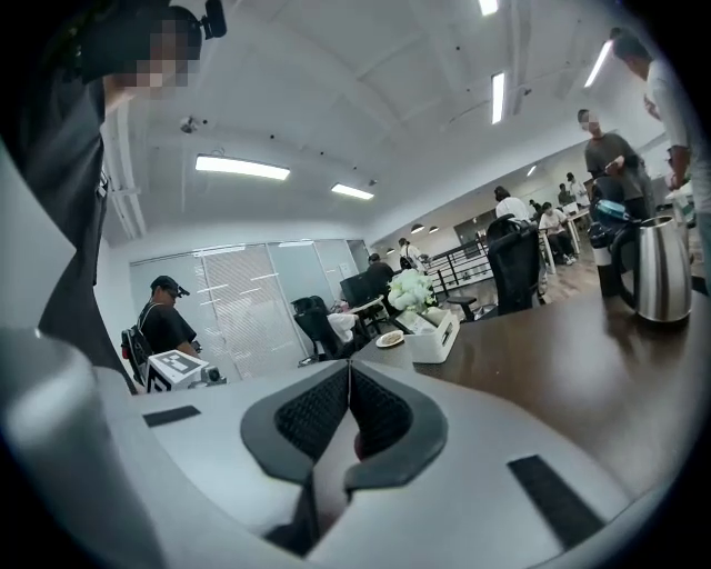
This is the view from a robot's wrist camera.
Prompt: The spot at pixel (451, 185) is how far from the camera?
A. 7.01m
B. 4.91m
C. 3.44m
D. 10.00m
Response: C

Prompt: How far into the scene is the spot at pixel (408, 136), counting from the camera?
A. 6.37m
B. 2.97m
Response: B

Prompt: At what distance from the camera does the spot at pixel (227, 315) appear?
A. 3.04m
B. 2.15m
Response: B

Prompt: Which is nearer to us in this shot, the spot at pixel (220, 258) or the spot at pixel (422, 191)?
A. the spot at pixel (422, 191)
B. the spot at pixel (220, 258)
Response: B

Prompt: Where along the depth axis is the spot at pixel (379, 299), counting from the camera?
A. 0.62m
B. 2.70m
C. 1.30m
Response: B

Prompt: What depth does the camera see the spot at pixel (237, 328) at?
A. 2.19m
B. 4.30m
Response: A

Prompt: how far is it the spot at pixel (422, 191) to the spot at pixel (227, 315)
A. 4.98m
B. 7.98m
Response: A

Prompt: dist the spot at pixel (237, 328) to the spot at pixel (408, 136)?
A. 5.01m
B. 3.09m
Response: A

